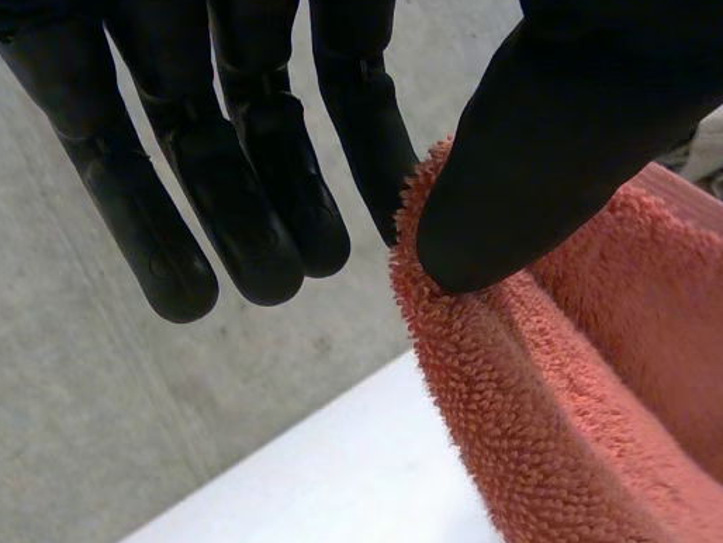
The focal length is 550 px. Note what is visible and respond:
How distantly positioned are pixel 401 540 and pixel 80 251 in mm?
451

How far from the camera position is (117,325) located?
604 millimetres

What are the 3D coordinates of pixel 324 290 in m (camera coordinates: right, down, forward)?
(-0.051, 0.026, 0.745)

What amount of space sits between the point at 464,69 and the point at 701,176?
0.47 metres

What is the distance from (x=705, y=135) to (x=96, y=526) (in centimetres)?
71.2

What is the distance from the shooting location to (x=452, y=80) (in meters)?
0.90

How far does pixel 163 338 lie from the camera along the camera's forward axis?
0.63 m

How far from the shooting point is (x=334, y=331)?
0.75 metres

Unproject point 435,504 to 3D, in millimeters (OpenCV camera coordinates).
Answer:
(55, 175, 409)

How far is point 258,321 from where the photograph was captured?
0.69 metres

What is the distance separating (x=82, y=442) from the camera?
57.4cm

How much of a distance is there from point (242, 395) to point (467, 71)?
0.62m

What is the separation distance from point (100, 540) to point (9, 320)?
0.26 metres

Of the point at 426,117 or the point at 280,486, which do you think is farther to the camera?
the point at 426,117

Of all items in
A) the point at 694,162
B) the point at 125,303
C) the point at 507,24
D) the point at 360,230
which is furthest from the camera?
the point at 507,24

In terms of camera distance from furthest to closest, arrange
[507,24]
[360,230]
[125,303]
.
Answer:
[507,24] > [360,230] > [125,303]

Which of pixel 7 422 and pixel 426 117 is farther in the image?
pixel 426 117

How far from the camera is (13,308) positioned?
552mm

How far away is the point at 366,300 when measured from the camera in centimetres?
77.7

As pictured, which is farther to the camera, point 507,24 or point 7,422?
point 507,24

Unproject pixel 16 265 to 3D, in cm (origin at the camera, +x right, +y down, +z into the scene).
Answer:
(-36.3, -0.7, 55.8)

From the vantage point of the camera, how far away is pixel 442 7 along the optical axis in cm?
89.7

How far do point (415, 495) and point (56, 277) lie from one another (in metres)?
0.43
